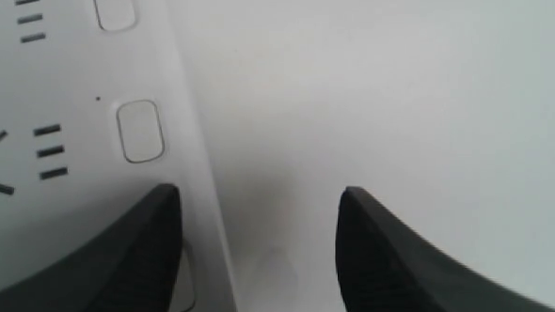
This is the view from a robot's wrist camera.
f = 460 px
Operator: Check the distance from my fingertips to the strip at [2, 134]. Use a full sentence.
Robot: Distance from the claw tips to the strip at [2, 134] is estimated at 0.075 meters.
